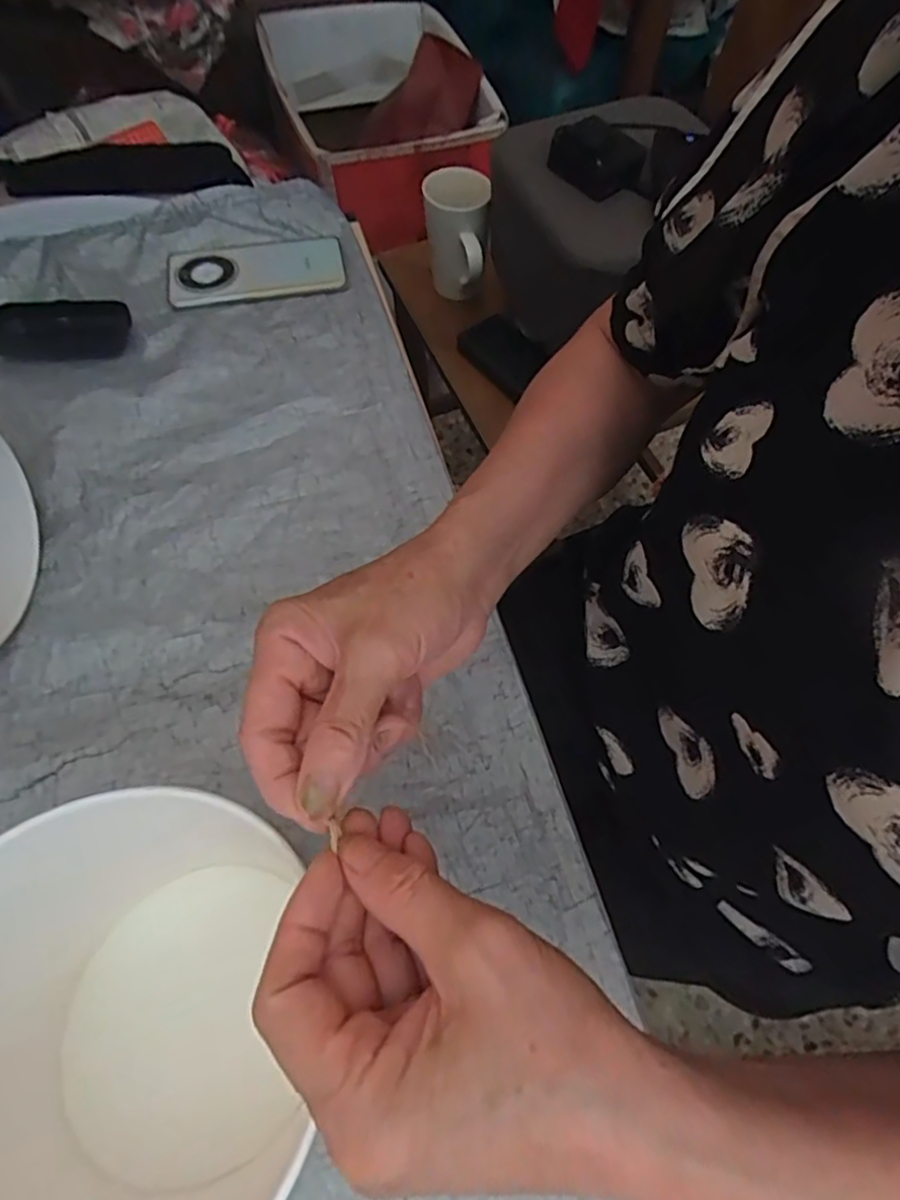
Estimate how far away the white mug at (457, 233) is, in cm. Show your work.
Edge pixels: (457, 166), (457, 301)
Physical size parallel to the image plane ≈ 17.2 cm
Size in pixels = 301 − 166 = 135 px
Focal length ≈ 650 px
Depth = focal length × physical size ÷ size in pixels = 650 × 17.2 ÷ 135 = 82.8 cm
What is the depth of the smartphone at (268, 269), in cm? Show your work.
Edge pixels: (168, 283), (344, 261)
Physical size parallel to the image plane ≈ 17.2 cm
Size in pixels = √((344 − 168)² + (283 − 261)²) = 177 px
Depth = focal length × physical size ÷ size in pixels = 650 × 17.2 ÷ 177 = 63.2 cm
